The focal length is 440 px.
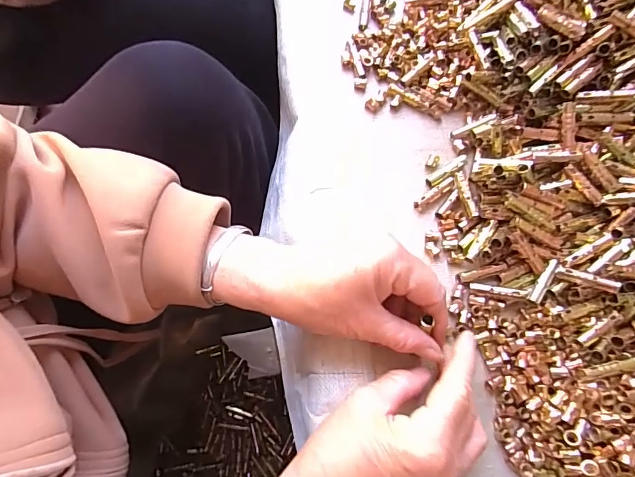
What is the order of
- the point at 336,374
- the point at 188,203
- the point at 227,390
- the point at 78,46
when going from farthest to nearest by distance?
the point at 227,390, the point at 78,46, the point at 336,374, the point at 188,203

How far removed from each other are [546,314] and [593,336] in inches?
1.25

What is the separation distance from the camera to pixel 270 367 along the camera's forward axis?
1.198ft

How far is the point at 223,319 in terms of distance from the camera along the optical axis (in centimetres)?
63.0

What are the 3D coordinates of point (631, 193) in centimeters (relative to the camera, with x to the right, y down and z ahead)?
(23.7, -3.4, 33.2)

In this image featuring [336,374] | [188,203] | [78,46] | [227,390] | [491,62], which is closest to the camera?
[188,203]

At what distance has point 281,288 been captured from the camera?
0.895 ft

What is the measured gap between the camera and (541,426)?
289 millimetres

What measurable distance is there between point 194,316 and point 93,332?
0.773 ft

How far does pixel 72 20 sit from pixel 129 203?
0.782ft

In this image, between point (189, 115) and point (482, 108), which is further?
point (482, 108)

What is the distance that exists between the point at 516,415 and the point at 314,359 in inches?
5.70

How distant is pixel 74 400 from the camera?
1.038 ft

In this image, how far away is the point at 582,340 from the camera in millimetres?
304

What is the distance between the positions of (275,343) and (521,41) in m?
0.318

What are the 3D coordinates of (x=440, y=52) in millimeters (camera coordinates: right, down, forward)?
(110, -166, 392)

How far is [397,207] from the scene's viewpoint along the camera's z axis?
0.355 meters

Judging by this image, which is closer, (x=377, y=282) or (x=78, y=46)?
(x=377, y=282)

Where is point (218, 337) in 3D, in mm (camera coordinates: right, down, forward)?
(-145, 144, 644)

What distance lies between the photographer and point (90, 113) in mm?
332

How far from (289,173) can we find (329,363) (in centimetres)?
15.7

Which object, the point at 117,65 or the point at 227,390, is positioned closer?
the point at 117,65

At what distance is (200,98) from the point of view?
13.29 inches
